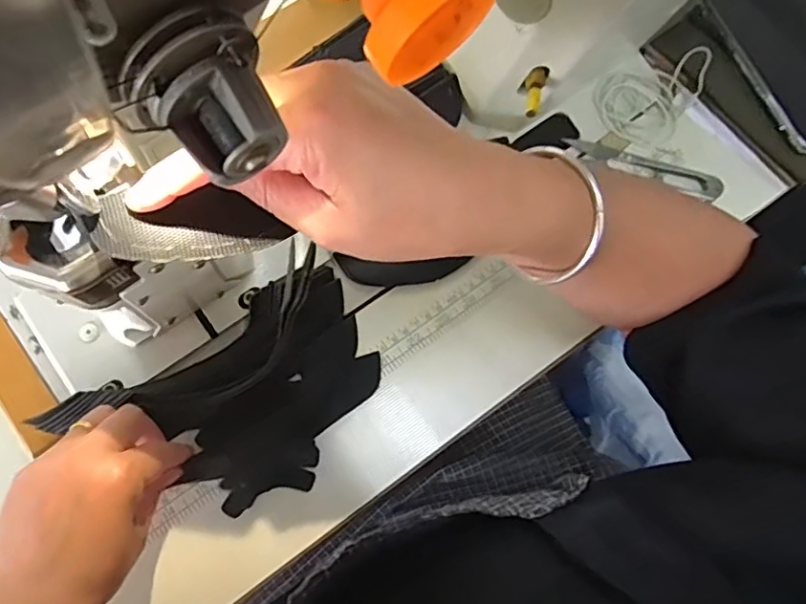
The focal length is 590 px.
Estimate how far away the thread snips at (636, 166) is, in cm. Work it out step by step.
Edge pixels: (565, 139), (723, 193)
Actual size ≈ 12.6 cm
Size in pixels = √((723 − 565)² + (193 − 139)²) = 167 px
Depth = focal length × actual size / size in pixels = 590 × 12.6 / 167 = 44.5 cm
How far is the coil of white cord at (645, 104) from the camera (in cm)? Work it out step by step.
Edge pixels: (592, 94), (700, 94)
Actual size ≈ 8.3 cm
Size in pixels = 700 − 592 = 108 px
Depth = focal length × actual size / size in pixels = 590 × 8.3 / 108 = 45.3 cm
